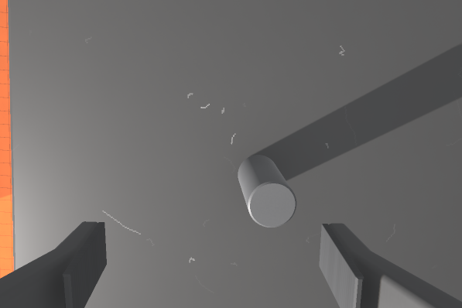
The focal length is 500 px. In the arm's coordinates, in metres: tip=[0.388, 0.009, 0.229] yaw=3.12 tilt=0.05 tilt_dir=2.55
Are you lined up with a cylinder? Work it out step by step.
Cylinder: pixel (266, 192)
Going straight down, the gripper lands at: (204, 147)
Offset right in the picture ~ 0.030 m
Offset up in the picture ~ -0.009 m
Picture right, in the arm's axes = (cos(yaw), sin(yaw)) = (cos(3.12), sin(3.12)) = (-1.000, 0.022)
Picture up, in the arm's axes = (-sin(yaw), cos(yaw)) = (-0.022, -1.000)
Move = offset right * picture right + offset up * picture up = 0.030 * (-1.000, 0.022) + (-0.009) * (-0.022, -1.000) = (-0.030, 0.010) m
New position = tip + move = (0.388, 0.009) + (-0.030, 0.010) = (0.358, 0.019) m
Length of the move = sqrt((-0.030)**2 + 0.010**2) = 0.032 m
Lined up (within 0.02 m)? 0.032 >= 0.02, so no
